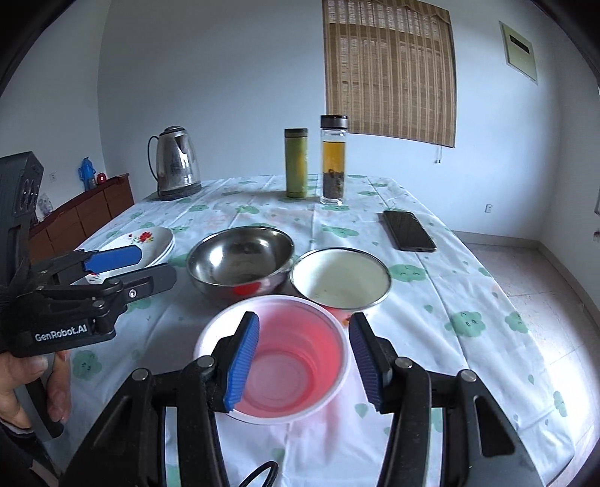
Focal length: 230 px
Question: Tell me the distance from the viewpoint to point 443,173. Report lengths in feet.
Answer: ~5.6 ft

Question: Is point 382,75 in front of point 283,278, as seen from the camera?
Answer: No

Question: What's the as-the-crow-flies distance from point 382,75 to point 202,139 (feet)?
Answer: ~5.3 ft

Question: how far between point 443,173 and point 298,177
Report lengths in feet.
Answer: ~5.9 ft

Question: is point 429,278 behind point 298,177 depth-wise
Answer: No

